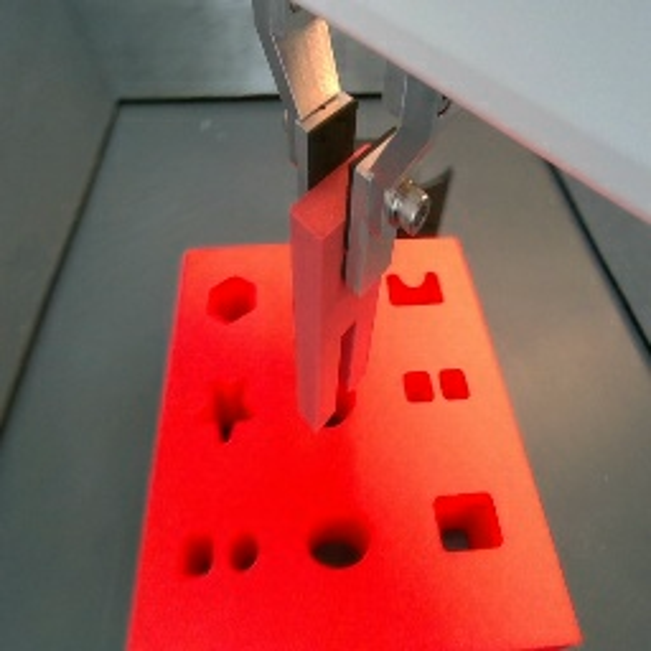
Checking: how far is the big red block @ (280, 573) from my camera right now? 21.1 centimetres
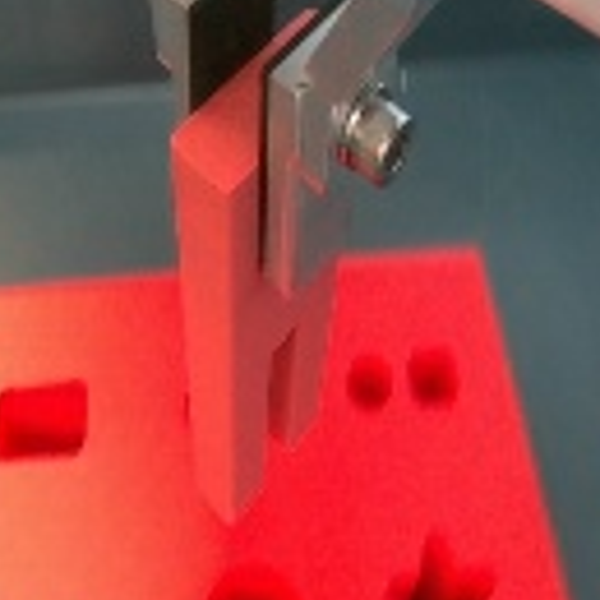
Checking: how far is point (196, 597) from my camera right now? 23.8 centimetres
